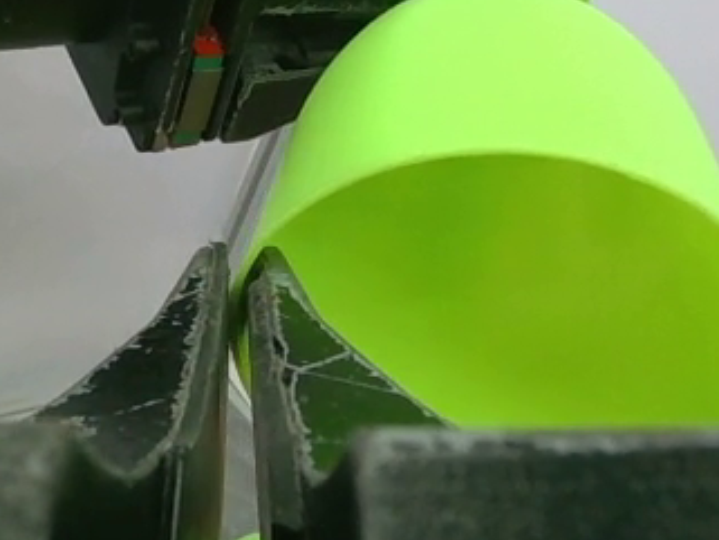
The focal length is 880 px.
Let me know the depth of the point at (256, 21).
198 millimetres.
what is distance of the point at (408, 532) to the camera
34 millimetres.
Of the point at (101, 234) and the point at (547, 79), which has the smaller depth?
The point at (547, 79).
How far is the point at (108, 213) from where the picture was taken?
703 millimetres.
For the point at (30, 213) and the point at (711, 399), how much farther from the camera is the first?
485 millimetres.
How far apart, point to point, are the point at (30, 213) and the point at (101, 234)?
77 millimetres.
